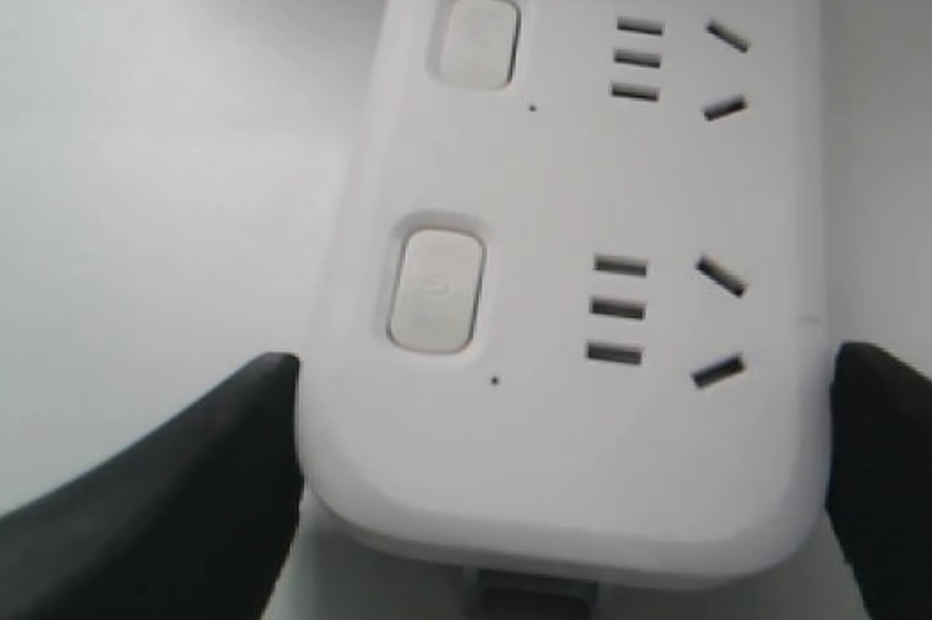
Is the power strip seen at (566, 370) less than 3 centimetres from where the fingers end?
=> Yes
